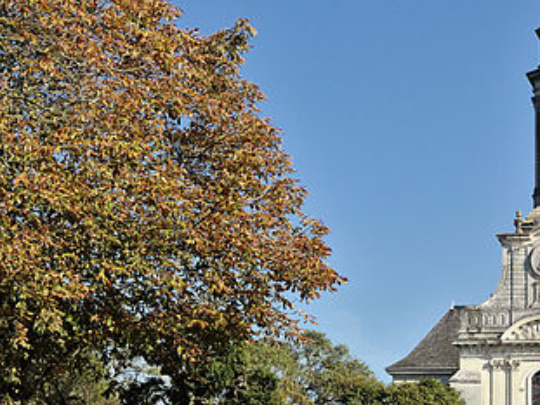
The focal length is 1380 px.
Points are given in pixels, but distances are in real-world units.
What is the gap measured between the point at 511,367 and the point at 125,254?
42050mm

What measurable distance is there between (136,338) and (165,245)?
7.55ft

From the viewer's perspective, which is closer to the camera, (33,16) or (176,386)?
(33,16)

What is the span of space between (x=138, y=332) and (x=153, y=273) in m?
1.61

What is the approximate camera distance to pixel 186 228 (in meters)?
20.2

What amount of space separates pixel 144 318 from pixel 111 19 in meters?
4.59

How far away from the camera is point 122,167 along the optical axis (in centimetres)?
1986

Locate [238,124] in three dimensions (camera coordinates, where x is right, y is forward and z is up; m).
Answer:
(-0.50, 22.74, 1.27)

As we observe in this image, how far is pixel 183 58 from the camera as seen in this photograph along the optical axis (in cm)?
2250

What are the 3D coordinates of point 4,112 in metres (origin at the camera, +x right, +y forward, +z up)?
(-3.48, 18.80, 1.19)

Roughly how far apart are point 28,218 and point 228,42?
6534mm

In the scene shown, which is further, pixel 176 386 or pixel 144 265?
pixel 176 386

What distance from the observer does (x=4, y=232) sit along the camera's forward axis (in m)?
17.8

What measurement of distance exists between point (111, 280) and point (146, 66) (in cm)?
353

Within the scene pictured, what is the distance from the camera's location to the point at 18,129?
63.5 feet

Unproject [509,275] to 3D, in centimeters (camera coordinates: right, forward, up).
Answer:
(1068, 6118, -325)

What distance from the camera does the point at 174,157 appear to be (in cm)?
2258

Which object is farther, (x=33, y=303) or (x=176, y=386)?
(x=176, y=386)

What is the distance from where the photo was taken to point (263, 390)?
3578 cm

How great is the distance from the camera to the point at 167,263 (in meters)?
20.5

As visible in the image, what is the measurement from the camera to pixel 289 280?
22438mm
